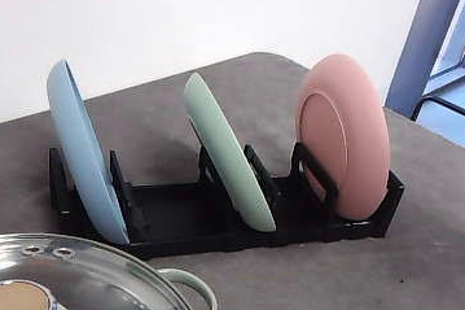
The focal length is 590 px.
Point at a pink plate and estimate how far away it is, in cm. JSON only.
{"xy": [342, 126], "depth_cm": 65.1}
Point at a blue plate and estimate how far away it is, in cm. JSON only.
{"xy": [74, 129], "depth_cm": 54.0}
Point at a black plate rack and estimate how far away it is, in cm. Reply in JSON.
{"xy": [189, 217], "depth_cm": 72.5}
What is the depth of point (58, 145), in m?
0.83
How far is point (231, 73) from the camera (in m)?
1.11
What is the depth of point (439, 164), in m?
0.93
